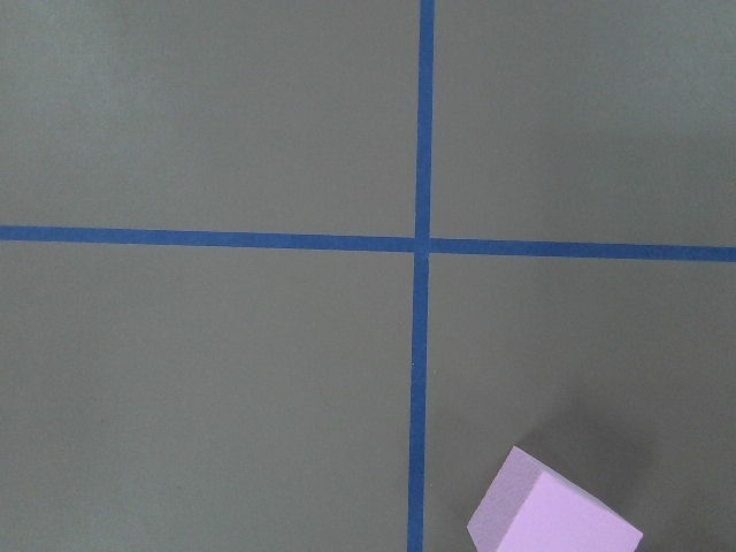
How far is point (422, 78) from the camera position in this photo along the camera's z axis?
0.369m

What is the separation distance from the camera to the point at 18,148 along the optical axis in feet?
1.213

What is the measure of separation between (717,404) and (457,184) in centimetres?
22.3

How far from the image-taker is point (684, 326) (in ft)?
1.157

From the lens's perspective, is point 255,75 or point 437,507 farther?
point 255,75

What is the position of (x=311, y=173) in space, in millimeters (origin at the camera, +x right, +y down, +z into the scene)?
(-39, -72, 365)

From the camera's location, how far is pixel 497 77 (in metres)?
0.369

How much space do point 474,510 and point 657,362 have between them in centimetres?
15.4

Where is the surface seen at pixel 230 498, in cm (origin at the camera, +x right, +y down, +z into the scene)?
(-9.0, 14.4, 34.8)

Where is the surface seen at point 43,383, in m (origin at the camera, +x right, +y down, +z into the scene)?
(-0.217, 0.070, 0.356)

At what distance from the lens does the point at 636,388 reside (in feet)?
1.148

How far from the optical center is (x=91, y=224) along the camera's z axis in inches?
14.36

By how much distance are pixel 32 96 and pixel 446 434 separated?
0.369 metres

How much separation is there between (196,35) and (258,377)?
0.796 feet

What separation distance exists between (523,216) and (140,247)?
0.260 m

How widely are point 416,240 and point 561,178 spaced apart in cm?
10.7

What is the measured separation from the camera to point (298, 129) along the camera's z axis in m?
0.368

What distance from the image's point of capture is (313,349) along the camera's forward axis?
0.355m

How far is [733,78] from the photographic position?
366mm
